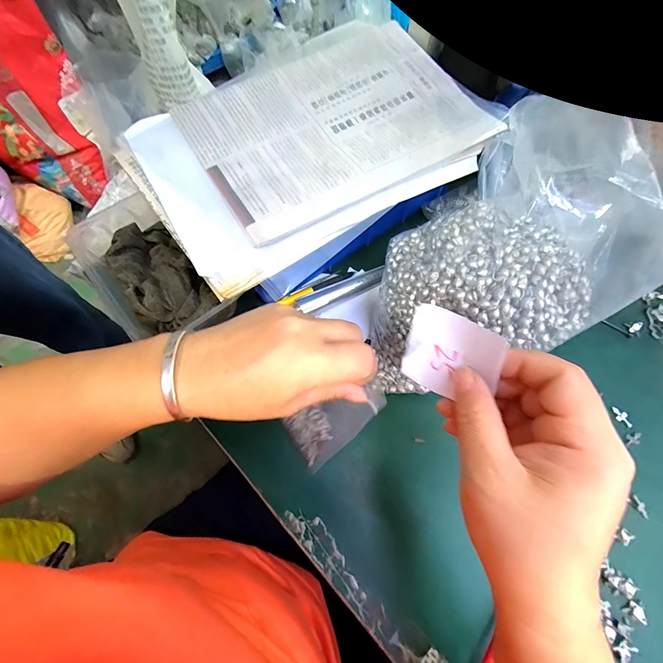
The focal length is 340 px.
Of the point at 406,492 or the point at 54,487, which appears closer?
the point at 406,492

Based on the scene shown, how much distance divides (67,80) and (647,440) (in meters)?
1.582

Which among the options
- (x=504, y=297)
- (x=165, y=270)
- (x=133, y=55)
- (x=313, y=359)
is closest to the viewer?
(x=313, y=359)

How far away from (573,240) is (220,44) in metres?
1.672

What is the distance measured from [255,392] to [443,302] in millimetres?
154

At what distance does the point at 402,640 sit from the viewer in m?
0.260

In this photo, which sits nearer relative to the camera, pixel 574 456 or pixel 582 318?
pixel 574 456

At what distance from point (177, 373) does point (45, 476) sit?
4.66 inches

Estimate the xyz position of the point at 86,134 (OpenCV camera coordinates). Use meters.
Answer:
(-0.864, -0.694, 1.195)

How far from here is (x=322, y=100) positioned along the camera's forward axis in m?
0.341

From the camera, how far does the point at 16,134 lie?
42.66 inches

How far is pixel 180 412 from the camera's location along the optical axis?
0.632 ft

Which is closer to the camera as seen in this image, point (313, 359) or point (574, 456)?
point (574, 456)

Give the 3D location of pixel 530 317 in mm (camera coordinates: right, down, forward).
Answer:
(139, -10, 238)

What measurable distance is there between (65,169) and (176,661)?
5.125ft

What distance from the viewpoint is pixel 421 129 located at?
33.0 cm

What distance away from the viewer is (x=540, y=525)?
138 millimetres

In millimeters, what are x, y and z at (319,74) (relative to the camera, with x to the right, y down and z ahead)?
(-12, -266, 350)

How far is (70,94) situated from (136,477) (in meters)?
1.197

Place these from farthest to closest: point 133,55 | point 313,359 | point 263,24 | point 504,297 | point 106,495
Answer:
point 263,24
point 133,55
point 106,495
point 504,297
point 313,359

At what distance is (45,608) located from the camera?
0.153 m

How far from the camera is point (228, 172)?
0.307m

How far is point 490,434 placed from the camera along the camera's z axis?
16.0cm
